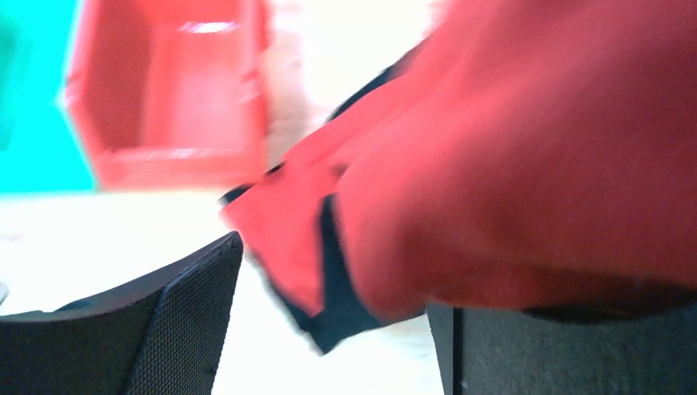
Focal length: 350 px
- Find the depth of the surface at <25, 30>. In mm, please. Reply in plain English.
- Measured from the camera, the surface at <25, 30> is 315 millimetres away.
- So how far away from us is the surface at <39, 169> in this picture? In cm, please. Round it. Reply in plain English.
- The surface at <39, 169> sits 25 centimetres from the camera.
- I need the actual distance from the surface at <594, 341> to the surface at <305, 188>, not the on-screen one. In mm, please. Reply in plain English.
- From the surface at <594, 341> to the surface at <305, 188> it is 232 millimetres.
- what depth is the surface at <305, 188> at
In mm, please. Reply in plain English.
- The surface at <305, 188> lies at roughly 269 millimetres from the camera.
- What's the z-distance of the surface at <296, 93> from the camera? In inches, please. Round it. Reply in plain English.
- Measured from the camera, the surface at <296, 93> is 13 inches away.
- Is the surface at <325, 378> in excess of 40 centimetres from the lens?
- No
